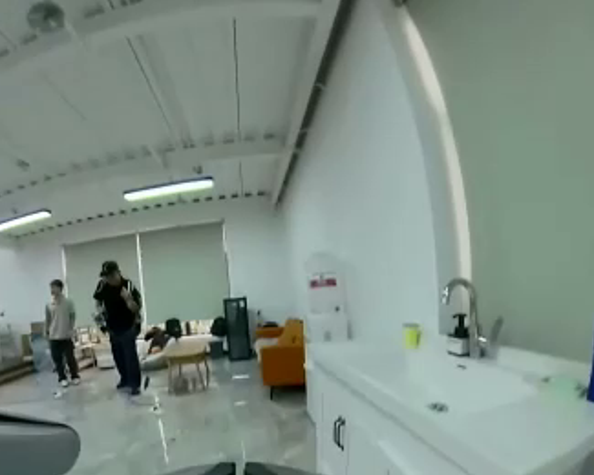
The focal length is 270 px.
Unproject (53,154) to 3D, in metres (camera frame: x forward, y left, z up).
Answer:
(2.475, 2.598, 1.144)

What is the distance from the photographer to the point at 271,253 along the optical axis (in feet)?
15.003

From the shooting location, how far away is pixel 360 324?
186.4 centimetres

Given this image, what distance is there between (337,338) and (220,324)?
300.5 centimetres

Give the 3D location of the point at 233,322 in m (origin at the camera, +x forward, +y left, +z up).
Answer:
(4.298, 1.033, -1.370)

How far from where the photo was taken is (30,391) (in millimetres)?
2239

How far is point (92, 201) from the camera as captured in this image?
361.0cm

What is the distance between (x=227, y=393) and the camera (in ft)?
8.346

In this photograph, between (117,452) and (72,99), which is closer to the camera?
(117,452)

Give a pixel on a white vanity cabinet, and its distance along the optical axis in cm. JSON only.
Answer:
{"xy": [474, 399], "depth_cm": 50.4}

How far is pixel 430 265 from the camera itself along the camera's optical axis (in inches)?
46.99

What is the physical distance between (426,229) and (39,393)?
14.576ft

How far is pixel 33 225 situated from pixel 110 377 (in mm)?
2974

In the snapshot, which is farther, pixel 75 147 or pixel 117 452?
pixel 75 147

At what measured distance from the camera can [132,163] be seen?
3109 mm

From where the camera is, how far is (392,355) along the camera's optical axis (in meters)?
1.018

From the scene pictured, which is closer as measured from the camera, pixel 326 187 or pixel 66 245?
pixel 326 187

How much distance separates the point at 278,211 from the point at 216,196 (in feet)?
3.406
